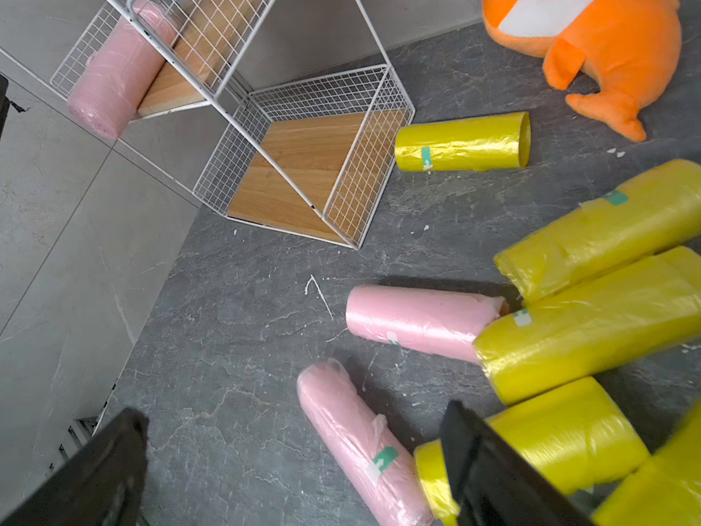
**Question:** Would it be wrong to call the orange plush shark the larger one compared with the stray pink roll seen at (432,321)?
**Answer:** No.

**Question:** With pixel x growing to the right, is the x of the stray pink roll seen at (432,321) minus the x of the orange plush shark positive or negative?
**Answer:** Negative.

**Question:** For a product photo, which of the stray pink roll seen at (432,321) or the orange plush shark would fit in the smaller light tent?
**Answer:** The stray pink roll.

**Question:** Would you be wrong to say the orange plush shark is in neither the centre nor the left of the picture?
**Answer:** No.

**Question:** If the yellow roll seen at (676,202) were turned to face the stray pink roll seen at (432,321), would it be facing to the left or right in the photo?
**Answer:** Left.

